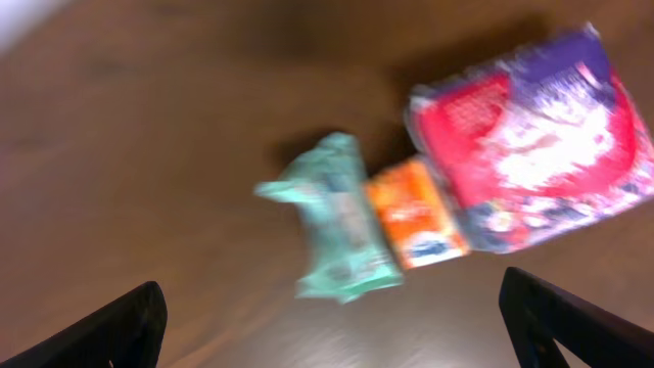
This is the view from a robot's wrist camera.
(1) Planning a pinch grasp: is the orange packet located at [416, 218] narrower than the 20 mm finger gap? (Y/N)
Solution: N
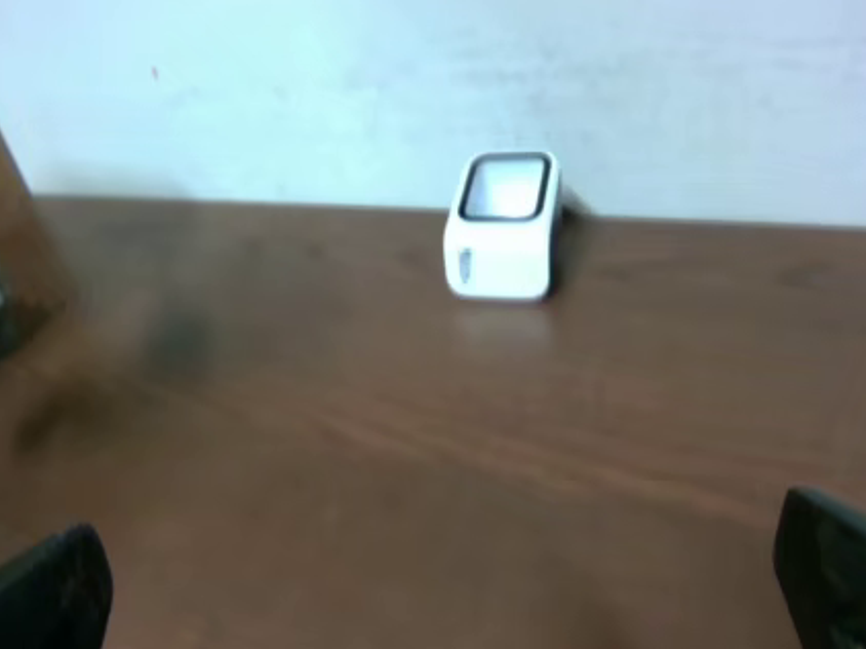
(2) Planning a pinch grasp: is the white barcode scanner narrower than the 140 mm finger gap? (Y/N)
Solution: Y
